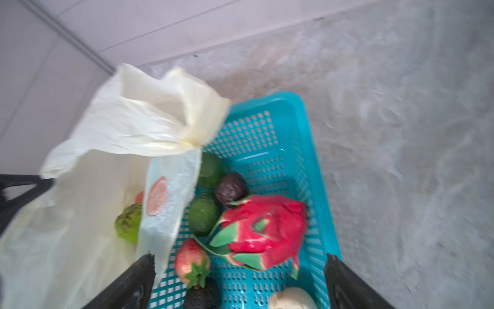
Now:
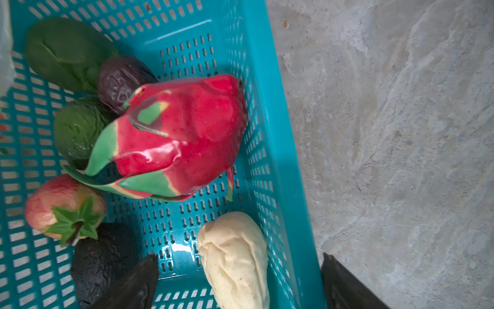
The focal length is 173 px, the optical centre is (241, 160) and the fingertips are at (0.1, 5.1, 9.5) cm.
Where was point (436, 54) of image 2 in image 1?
[465, 184]
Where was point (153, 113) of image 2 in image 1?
[262, 225]
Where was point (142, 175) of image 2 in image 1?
[247, 254]
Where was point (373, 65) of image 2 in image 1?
[408, 187]
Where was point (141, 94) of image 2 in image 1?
[248, 204]
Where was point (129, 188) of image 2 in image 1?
[236, 259]
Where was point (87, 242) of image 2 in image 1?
[197, 288]
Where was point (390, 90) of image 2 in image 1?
[426, 208]
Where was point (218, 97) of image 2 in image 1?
[294, 215]
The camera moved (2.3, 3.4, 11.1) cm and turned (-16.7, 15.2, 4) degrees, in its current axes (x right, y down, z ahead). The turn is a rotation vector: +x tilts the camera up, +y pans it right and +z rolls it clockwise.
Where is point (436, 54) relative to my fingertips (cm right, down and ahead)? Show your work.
Match in image 1: (465, 184)
Lens distortion: small, but non-square pixels can throw off triangulation
Depth ≈ 17.3 cm
Right of the camera ≈ 19.6 cm
Down from the camera ≈ -9.9 cm
From the fingertips = (right, down, depth) − fingertips = (19.6, -9.9, 17.3) − (0.1, 5.1, 9.5) = (19.5, -15.0, 7.8) cm
Between the fingers? no
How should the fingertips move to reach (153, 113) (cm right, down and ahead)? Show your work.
Match in image 1: (262, 225)
Lens distortion: small
Corrected for the turn = (262, 225) rotated by (16.7, -15.2, -4) degrees = (218, 172)
Parallax in x = 218 − 153 = 65 px
Pixels from centre = 218 − 241 = -23 px
Depth = (focal length × move right − pixels from centre × move ahead) ÷ parallax = (173 × 2.3 − (-23) × 11.1) ÷ 65 = (397.9 − (-255.3)) ÷ 65 = 653.2 ÷ 65 = 10.0 cm
Right of the camera ≈ -5.1 cm
Down from the camera ≈ -2.5 cm
From the fingertips = (right, down, depth) − fingertips = (-5.1, -2.5, 10.0) − (0.1, 5.1, 9.5) = (-5.2, -7.6, 0.5) cm
Between the fingers? no
